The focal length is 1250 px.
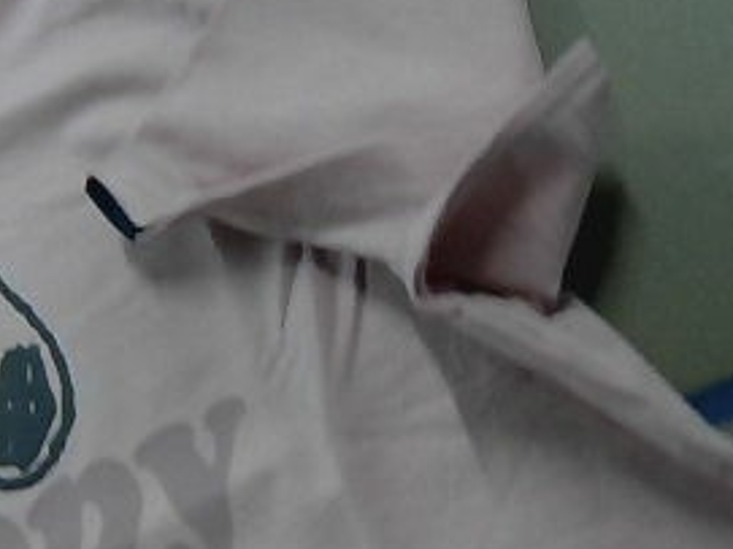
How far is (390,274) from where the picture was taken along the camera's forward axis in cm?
32.2

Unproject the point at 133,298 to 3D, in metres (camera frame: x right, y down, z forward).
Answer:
(-0.065, 0.007, 0.353)

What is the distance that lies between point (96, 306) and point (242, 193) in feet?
0.213

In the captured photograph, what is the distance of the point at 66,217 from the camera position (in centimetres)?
36.6

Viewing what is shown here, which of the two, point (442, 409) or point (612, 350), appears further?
point (442, 409)

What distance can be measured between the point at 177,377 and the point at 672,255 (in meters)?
0.137

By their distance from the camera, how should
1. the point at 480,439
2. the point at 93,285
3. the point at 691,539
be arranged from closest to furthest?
the point at 691,539
the point at 480,439
the point at 93,285

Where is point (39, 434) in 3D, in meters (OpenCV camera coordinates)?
(-0.092, 0.045, 0.359)

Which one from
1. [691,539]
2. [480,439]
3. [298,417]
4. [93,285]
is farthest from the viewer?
[93,285]

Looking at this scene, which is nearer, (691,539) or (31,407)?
(691,539)

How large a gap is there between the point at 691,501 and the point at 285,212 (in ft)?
0.401

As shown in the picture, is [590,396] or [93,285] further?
[93,285]

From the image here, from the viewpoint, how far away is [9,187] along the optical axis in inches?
14.74

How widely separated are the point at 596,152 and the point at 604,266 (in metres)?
0.031

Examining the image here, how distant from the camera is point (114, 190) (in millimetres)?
342

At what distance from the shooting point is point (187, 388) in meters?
0.342

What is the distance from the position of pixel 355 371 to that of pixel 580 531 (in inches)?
2.76

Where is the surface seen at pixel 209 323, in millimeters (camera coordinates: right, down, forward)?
(-42, 13, 342)

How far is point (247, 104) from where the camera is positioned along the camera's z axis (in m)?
0.338

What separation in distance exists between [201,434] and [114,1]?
130 millimetres

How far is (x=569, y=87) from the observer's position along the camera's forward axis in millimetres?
276

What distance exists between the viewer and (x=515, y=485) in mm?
302

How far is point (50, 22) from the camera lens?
0.377 m
